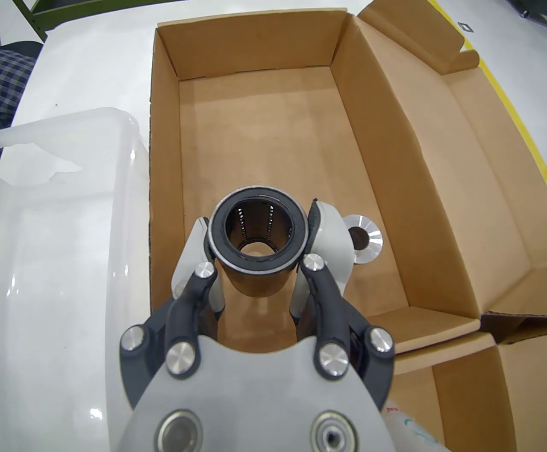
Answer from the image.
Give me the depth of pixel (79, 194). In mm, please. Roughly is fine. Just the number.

207

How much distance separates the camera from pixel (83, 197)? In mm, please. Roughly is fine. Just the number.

212

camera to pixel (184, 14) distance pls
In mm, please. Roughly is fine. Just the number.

300

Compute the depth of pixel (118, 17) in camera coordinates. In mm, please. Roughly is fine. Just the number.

300

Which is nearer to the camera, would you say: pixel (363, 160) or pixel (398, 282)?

pixel (398, 282)

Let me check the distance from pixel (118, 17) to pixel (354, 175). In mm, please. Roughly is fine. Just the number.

451

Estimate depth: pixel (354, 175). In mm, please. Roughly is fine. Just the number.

224

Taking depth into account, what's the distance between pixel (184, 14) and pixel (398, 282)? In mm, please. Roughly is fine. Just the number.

477

